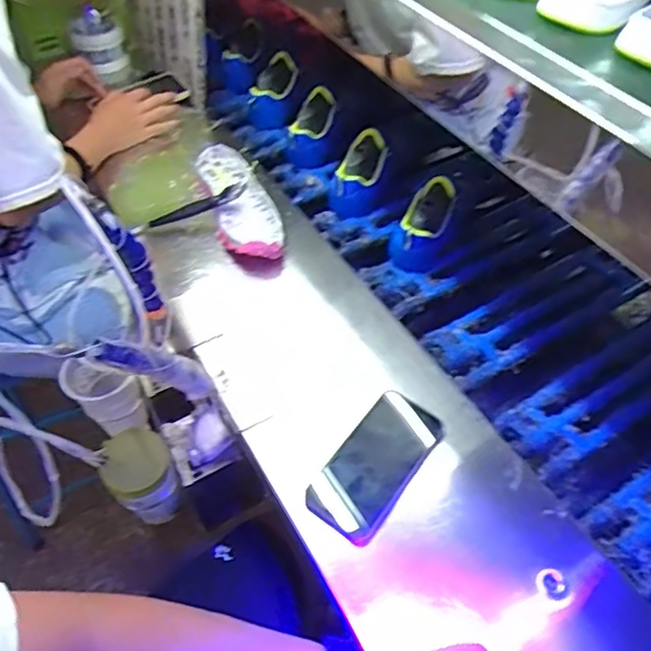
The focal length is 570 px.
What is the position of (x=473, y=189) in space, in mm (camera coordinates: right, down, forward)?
(249, -229, 962)

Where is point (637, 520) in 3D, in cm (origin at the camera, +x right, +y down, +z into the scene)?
(33.8, 21.1, 62.1)

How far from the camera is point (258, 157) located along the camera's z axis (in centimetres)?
108.9

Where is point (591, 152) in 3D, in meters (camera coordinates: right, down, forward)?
(0.378, -0.246, 0.814)

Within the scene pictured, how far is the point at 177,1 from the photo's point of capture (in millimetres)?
1010

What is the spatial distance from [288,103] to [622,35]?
0.706 meters

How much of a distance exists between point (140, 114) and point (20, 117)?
30.0 cm

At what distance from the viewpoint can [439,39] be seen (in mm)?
1004

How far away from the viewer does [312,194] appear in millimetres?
1002

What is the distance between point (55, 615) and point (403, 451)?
35.1 cm

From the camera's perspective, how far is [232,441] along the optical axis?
2.191ft

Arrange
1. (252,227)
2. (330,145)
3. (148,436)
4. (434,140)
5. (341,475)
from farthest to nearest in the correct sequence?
(434,140)
(330,145)
(252,227)
(148,436)
(341,475)

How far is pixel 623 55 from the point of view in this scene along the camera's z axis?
490 mm

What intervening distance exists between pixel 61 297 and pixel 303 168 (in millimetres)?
462

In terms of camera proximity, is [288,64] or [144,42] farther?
[144,42]

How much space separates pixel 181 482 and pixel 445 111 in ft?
3.040

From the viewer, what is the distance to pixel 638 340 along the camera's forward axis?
0.776 m

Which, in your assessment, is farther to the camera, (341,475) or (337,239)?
(337,239)

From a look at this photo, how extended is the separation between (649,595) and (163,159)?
953 mm

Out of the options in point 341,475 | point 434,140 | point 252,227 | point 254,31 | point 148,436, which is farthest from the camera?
point 434,140

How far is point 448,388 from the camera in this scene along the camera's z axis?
2.246 feet

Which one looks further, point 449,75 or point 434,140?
point 434,140

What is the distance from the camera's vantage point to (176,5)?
1.021 metres
